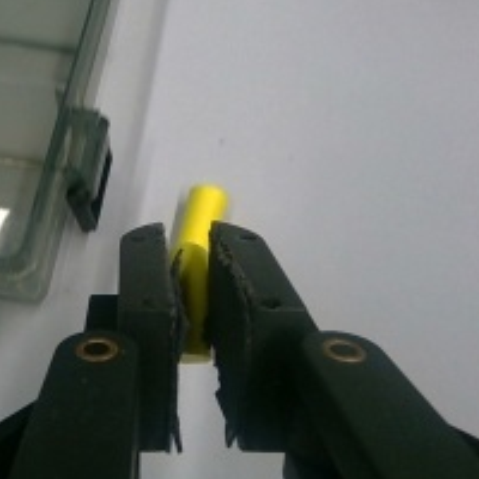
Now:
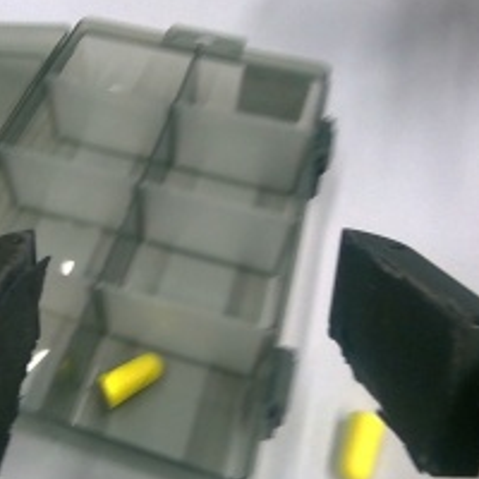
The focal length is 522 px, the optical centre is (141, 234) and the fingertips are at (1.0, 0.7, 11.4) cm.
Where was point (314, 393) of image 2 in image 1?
[153, 179]
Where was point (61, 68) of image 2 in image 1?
out of view
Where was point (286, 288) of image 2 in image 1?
[90, 40]
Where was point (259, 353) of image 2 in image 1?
[56, 123]
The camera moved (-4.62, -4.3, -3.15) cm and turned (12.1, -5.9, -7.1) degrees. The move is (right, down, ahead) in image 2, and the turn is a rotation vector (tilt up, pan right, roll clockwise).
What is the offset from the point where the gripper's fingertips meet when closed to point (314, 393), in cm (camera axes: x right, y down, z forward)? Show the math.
Same point in image 1: (153, 179)
Lens distortion: small
Without the rotation = (153, 179) rotated by (-12.1, 5.9, 7.1) degrees = (207, 295)
Disparity in x = 207 - 314 = -107 px
Pixels from centre = 207 - 141 = 66 px
Depth = (focal length * move right - pixels from centre * move ahead) / disparity = (522 * (-4.62) - 66 * (-3.15)) / (-107) = (-2411.64 - (-207.9)) / (-107) = -2203.74 / (-107) = 20.6 cm
Right of the camera = (x - centre x) * depth / focal length = (314 - 141) * 20.6 / 522 = 6.8 cm
Down from the camera = (y - centre y) * depth / focal length = (393 - 234) * 20.6 / 522 = 6.3 cm
From the fingertips = (right, down, depth) - fingertips = (6.8, 6.3, 20.6) - (1.0, 0.7, 11.4) = (5.8, 5.6, 9.2) cm
Would the fingertips close on that exact spot? no
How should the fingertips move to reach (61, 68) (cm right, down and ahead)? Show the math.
Same point in image 1: out of view, so can't triangulate
Depth ~ 26.9 cm
Right of the camera = (x - centre x) * depth / focal length = (61 - 141) * 26.9 / 522 = -4.1 cm
Down from the camera = (y - centre y) * depth / focal length = (68 - 234) * 26.9 / 522 = -8.6 cm
From the fingertips = (right, down, depth) - fingertips = (-4.1, -8.6, 26.9) - (1.0, 0.7, 11.4) = (-5.1, -9.3, 15.5) cm
Would the fingertips close on that exact spot? no
